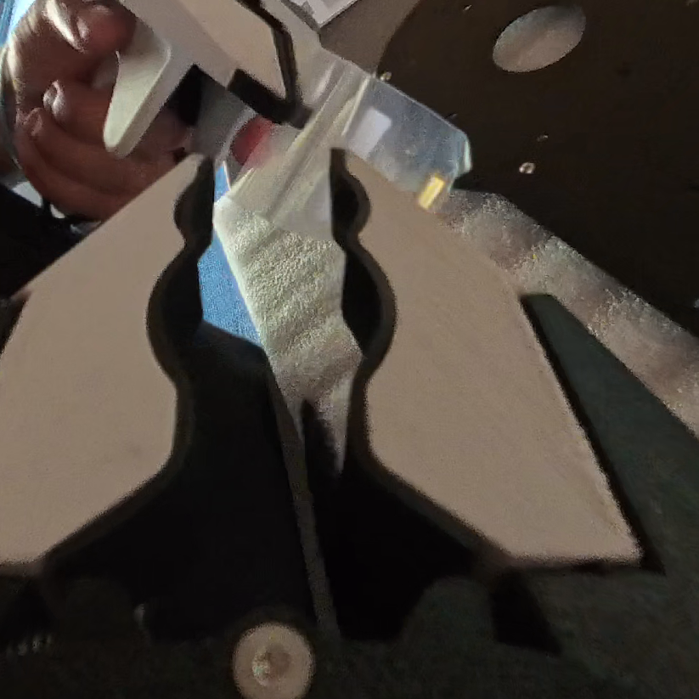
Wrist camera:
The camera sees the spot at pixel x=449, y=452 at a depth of 7.7 centimetres.
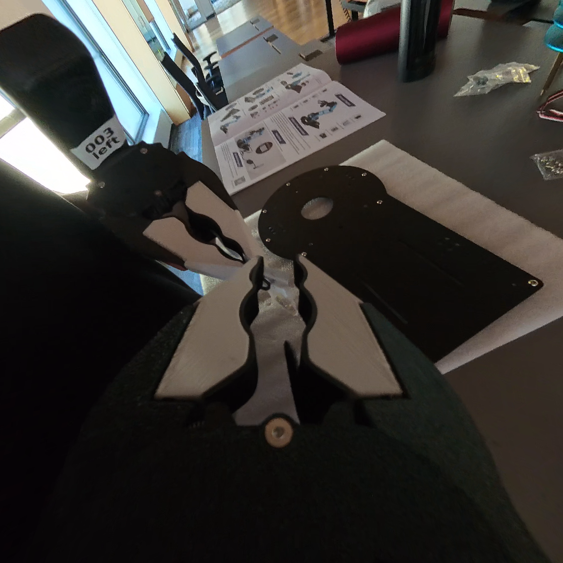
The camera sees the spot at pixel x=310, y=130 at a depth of 42.4 centimetres.
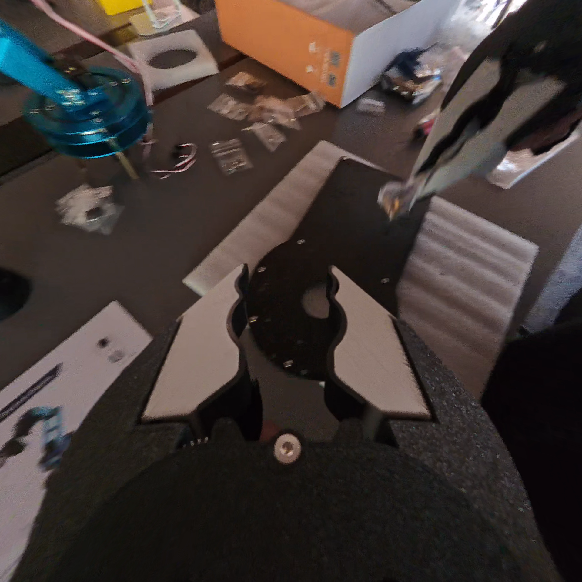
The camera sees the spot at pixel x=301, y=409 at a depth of 22.7 centimetres.
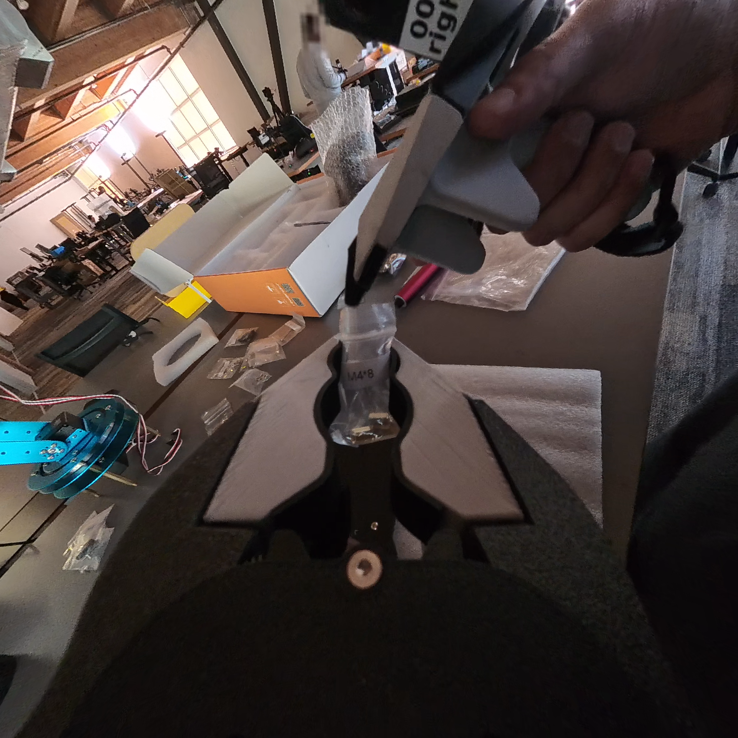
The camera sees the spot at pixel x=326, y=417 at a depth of 9.8 centimetres.
